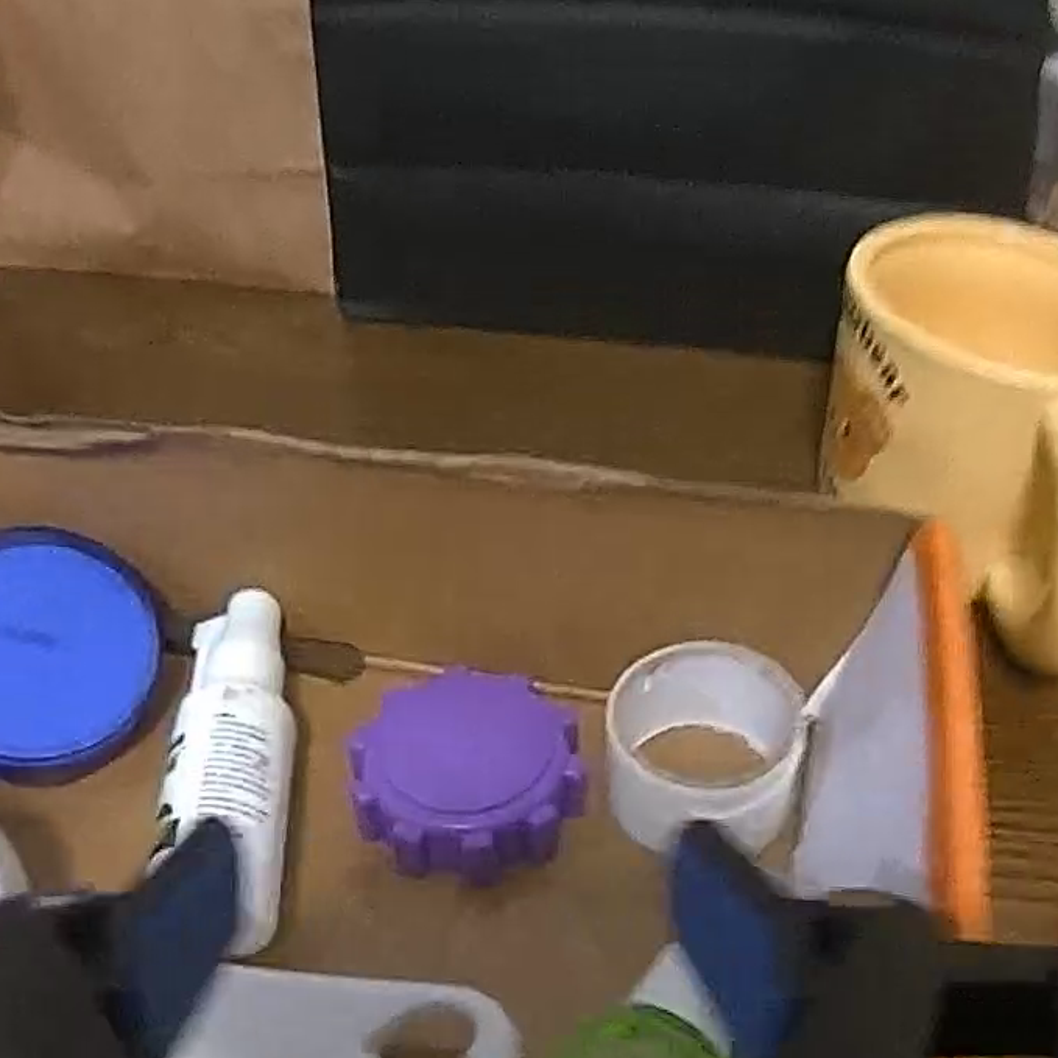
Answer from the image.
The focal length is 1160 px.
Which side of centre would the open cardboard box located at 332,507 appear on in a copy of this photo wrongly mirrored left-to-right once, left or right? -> Right
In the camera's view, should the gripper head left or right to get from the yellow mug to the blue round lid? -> Left
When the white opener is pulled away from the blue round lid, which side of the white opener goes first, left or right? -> Right
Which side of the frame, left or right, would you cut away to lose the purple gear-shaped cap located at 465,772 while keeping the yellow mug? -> Left
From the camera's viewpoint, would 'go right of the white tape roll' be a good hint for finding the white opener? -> No
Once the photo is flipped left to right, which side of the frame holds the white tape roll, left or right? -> Left
